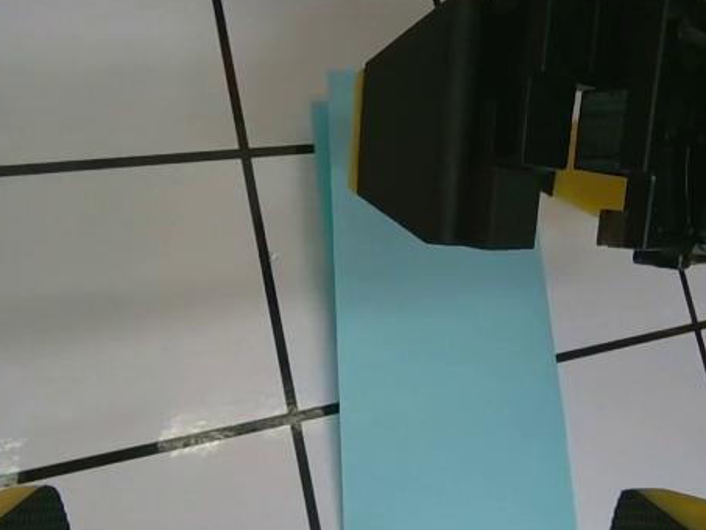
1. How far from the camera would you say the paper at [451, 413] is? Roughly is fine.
240 mm
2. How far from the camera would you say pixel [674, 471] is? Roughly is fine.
271 mm
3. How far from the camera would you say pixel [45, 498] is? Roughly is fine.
85 mm
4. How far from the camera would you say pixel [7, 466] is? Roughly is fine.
183 mm
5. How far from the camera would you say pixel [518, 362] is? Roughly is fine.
255 mm
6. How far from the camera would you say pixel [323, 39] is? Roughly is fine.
257 mm
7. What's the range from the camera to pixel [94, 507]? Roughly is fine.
189 mm
